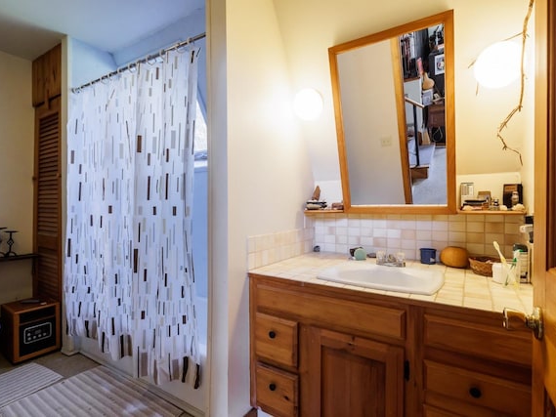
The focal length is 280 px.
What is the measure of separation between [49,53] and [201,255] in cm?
218

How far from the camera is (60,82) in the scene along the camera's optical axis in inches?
91.3

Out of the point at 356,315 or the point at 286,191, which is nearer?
the point at 356,315

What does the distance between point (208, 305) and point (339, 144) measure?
1192 mm

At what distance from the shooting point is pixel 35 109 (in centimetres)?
265

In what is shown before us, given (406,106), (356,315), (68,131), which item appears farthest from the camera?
(68,131)

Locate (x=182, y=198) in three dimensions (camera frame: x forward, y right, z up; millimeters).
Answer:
(1517, -510, 52)

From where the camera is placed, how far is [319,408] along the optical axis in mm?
1239

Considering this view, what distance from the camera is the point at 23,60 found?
2.62 meters

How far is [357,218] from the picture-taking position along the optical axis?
1851 millimetres

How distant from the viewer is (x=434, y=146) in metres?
1.43

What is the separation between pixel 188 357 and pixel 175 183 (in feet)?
3.14

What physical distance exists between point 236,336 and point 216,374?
22 cm

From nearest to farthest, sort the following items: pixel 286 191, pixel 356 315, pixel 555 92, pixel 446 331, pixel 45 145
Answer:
pixel 555 92, pixel 446 331, pixel 356 315, pixel 286 191, pixel 45 145

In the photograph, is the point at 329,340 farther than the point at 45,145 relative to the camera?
No

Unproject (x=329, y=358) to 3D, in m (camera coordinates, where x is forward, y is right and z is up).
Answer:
(1.22, 0.23, -0.66)

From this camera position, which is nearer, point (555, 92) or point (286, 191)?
point (555, 92)

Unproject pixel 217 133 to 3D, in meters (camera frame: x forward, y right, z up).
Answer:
(1.39, -0.30, 0.37)

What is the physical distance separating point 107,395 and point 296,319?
1410 millimetres

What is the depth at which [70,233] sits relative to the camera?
2138 mm

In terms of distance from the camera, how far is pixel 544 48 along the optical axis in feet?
1.86

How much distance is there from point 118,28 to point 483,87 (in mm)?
2469

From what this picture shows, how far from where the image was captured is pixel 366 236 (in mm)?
1816
